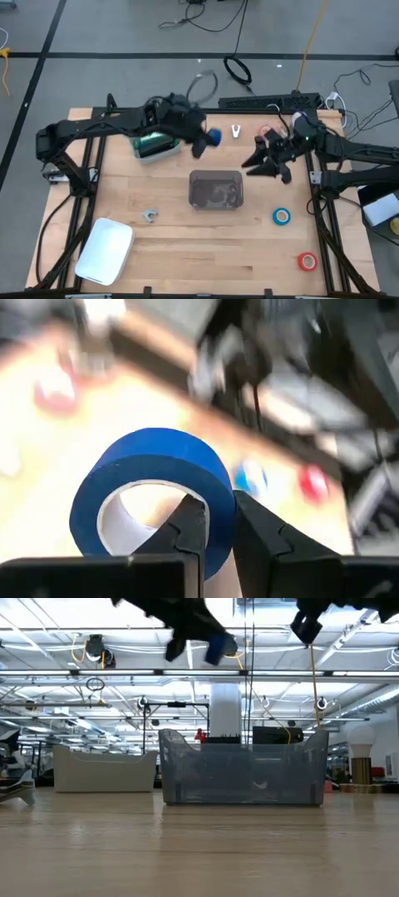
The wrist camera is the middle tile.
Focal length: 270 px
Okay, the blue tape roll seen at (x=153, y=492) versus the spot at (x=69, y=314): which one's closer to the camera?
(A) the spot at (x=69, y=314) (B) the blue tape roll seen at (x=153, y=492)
B
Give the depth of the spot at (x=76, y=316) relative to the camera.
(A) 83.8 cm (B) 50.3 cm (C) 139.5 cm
B
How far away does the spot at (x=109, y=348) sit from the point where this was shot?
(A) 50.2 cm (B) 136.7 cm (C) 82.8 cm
A
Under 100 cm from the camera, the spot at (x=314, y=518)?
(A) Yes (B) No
A
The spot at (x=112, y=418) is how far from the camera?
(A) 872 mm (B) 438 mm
B
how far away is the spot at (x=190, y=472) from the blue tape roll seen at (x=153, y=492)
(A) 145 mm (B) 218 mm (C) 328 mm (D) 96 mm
C
